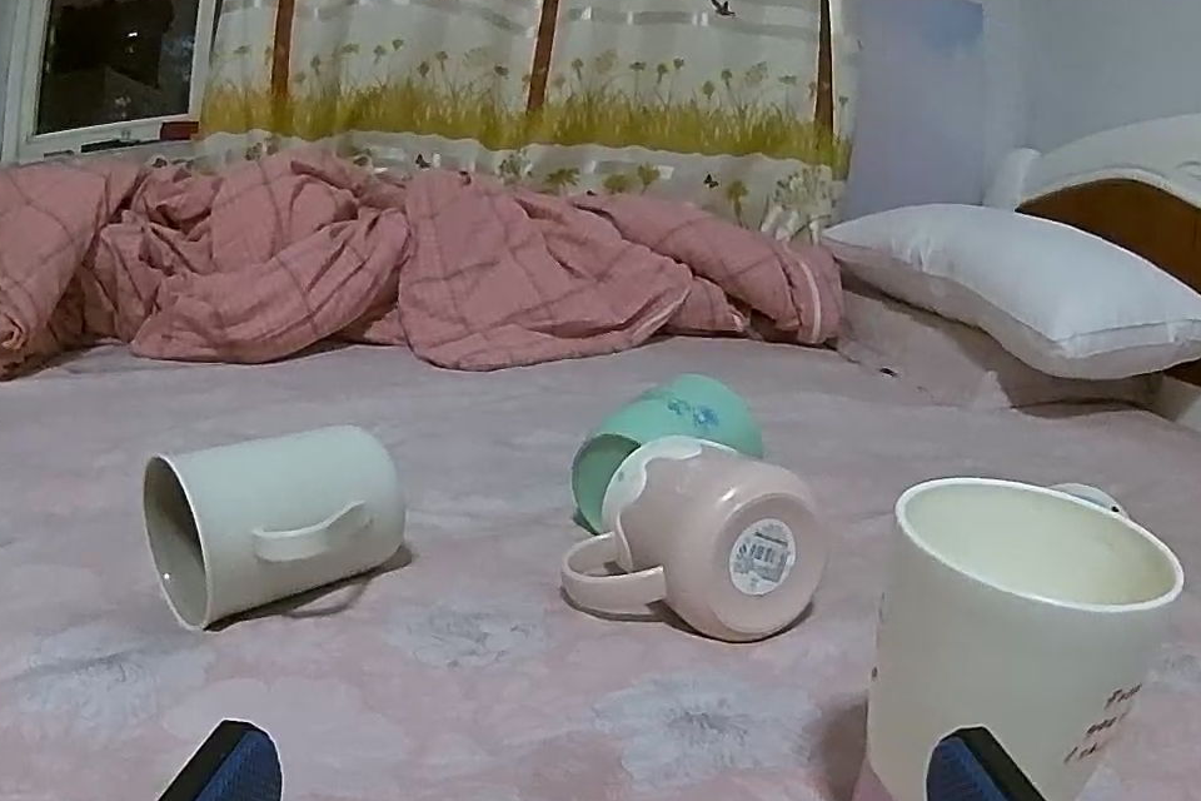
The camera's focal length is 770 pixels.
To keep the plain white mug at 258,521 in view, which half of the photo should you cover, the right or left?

Right

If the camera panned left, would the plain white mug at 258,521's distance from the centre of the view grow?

No

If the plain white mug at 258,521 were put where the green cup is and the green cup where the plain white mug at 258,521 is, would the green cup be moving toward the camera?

Yes

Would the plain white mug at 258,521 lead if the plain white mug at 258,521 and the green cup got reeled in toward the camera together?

Yes

